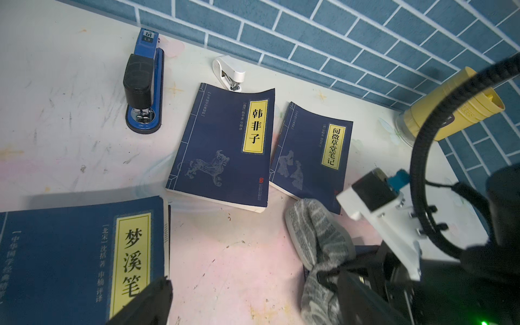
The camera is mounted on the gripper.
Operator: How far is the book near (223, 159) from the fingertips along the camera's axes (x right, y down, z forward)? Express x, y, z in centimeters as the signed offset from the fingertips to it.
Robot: (-4.5, -6.8, 16.3)
